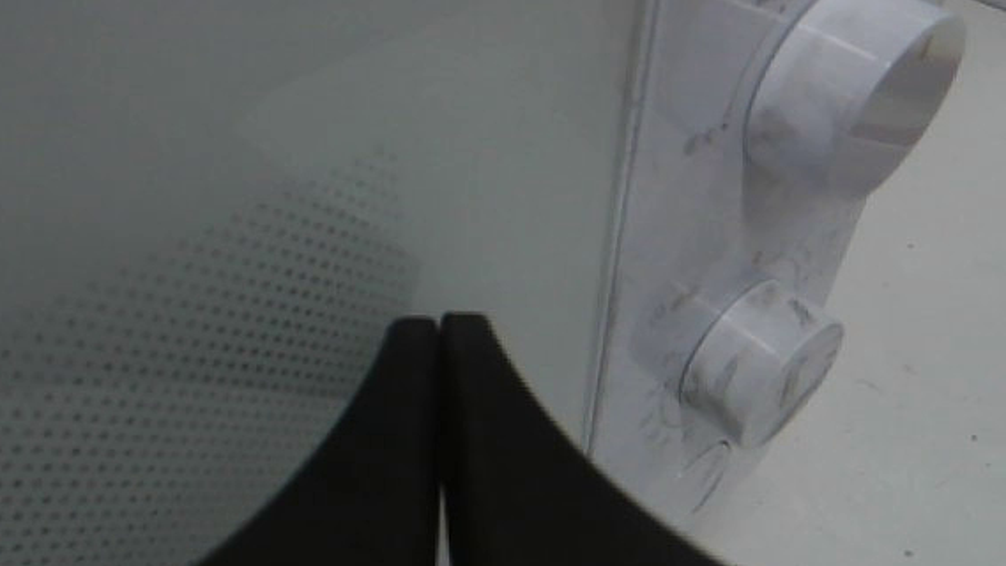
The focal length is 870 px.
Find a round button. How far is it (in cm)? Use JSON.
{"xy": [768, 352], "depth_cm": 18.1}
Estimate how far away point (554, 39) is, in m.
0.114
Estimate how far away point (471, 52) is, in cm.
10.6
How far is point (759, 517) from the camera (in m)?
0.290
